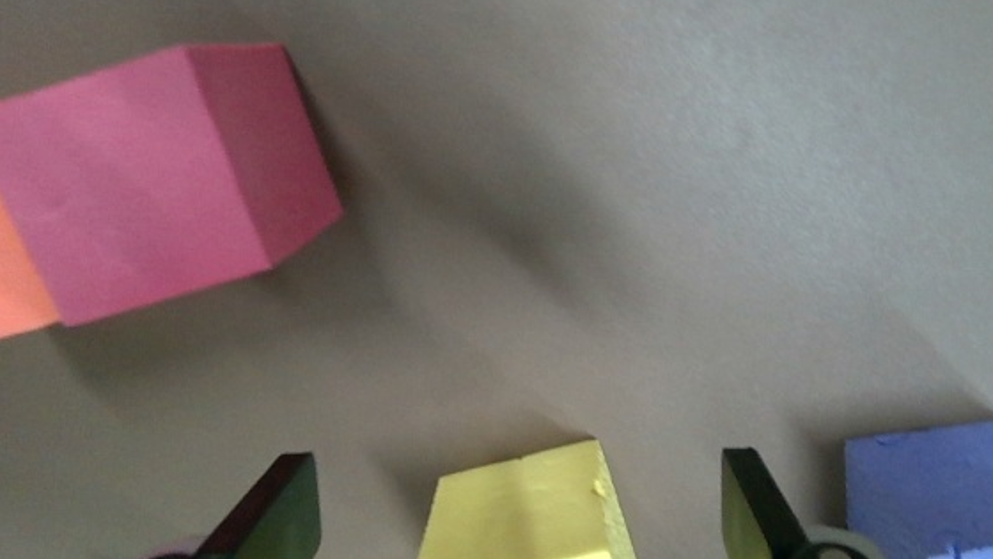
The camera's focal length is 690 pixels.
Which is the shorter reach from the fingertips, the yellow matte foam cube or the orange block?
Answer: The yellow matte foam cube
